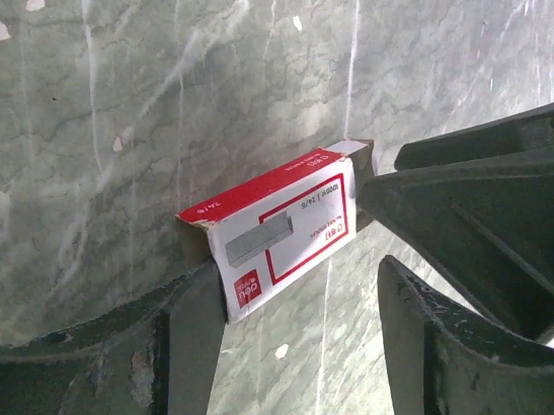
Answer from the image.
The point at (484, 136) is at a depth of 6.7 in.
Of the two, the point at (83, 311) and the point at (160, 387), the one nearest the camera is the point at (160, 387).
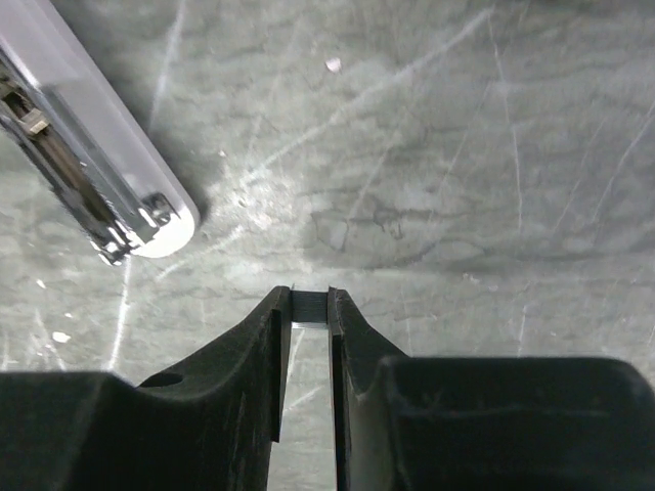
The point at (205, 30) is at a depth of 5.3 in.
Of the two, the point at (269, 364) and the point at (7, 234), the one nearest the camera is the point at (269, 364).
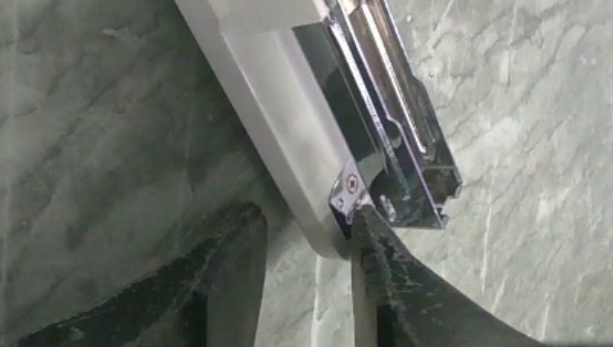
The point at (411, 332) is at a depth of 3.1 in.
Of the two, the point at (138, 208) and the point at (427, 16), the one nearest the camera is the point at (138, 208).
